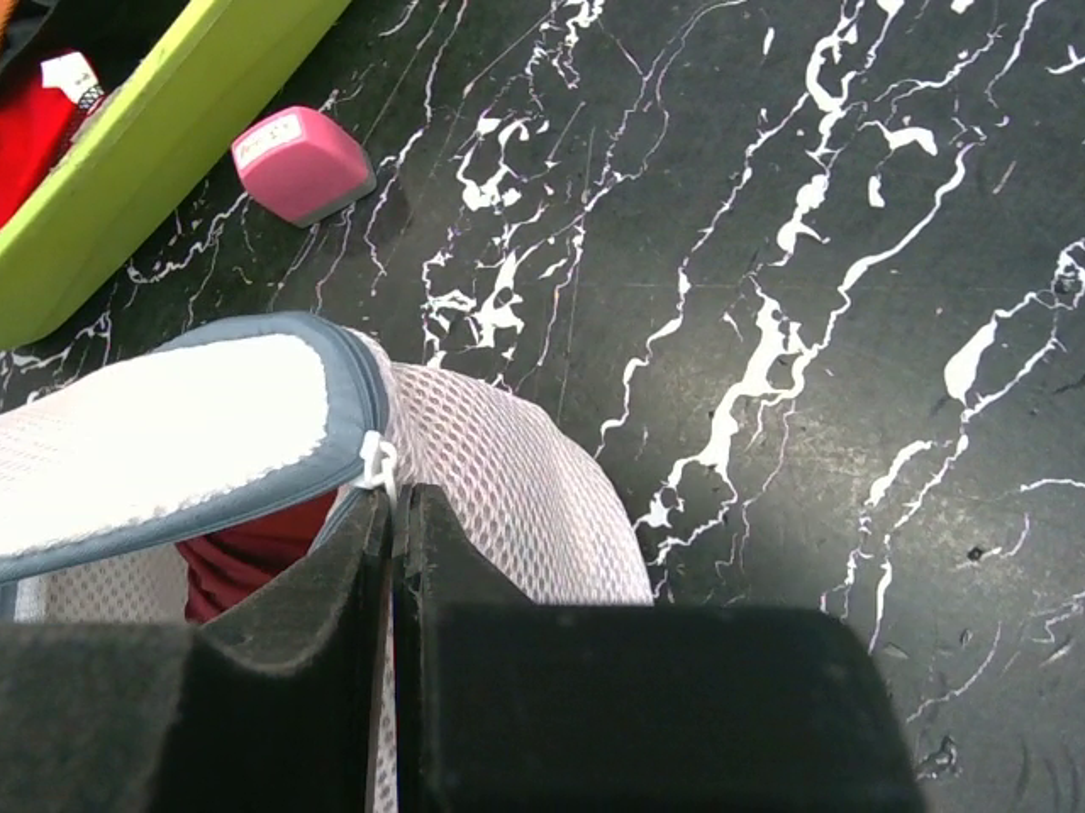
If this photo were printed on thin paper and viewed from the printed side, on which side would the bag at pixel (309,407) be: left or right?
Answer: left
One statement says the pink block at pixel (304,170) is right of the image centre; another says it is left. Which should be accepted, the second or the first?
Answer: the second
